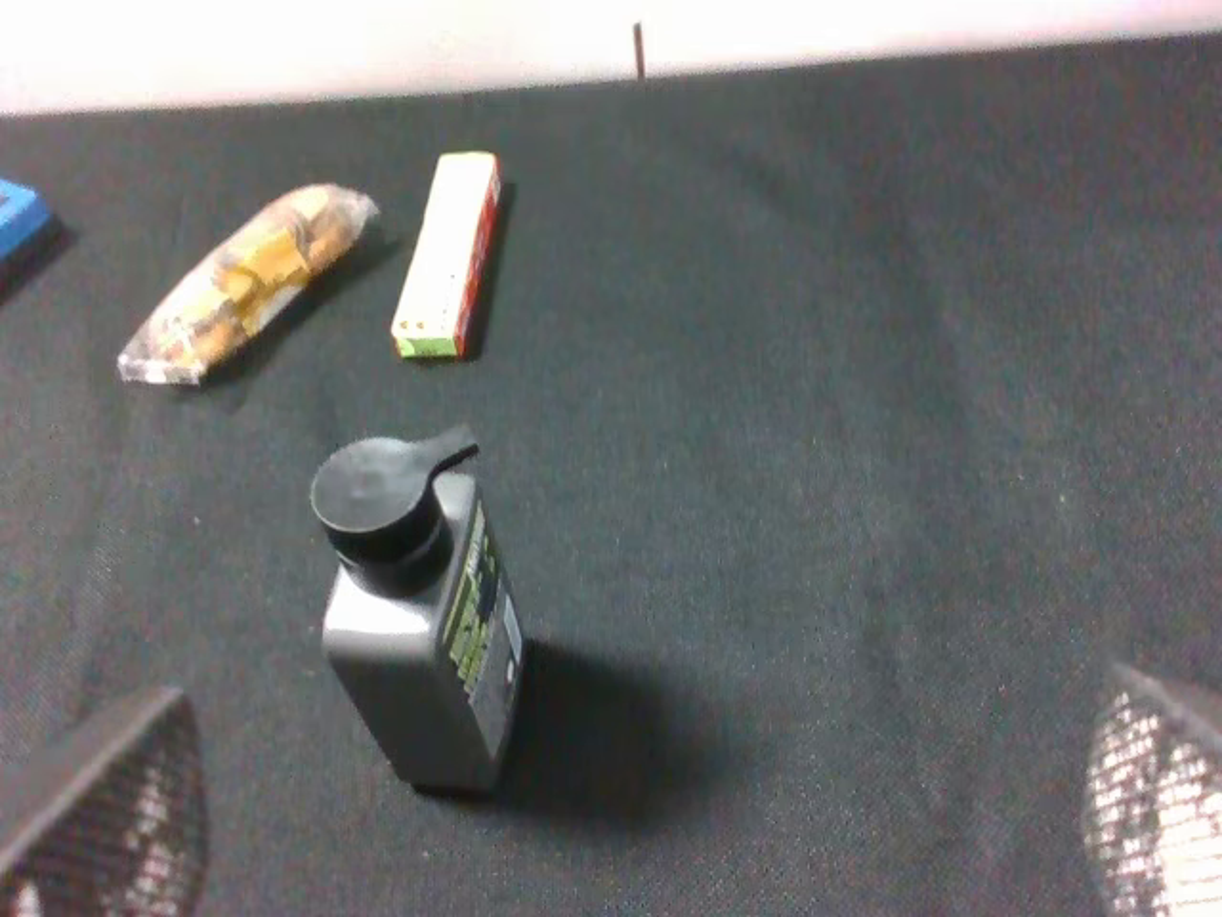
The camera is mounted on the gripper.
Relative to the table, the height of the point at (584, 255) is zero centimetres.
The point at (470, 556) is nine centimetres above the table.
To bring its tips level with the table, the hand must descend twenty-seven centimetres.
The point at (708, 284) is zero centimetres above the table.
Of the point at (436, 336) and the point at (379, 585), the point at (436, 336) is lower.
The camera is thirty-eight centimetres above the table.
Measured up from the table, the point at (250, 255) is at three centimetres.
